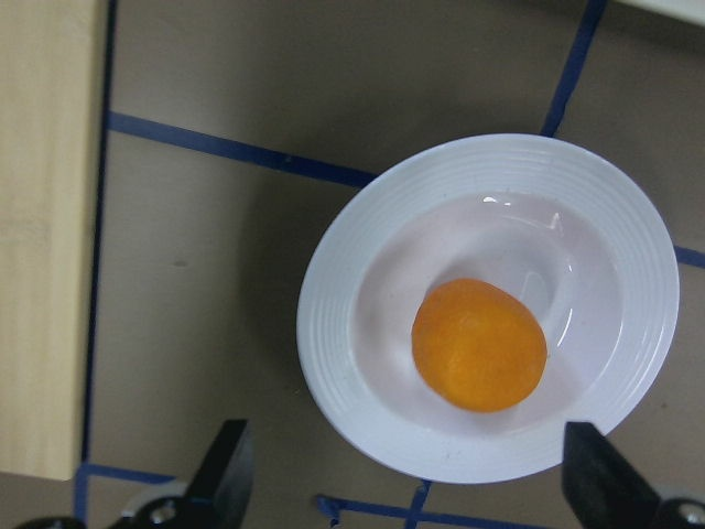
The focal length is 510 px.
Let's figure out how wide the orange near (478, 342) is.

Close to 8.4 centimetres.

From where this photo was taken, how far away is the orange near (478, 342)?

Somewhere near 30.1 centimetres.

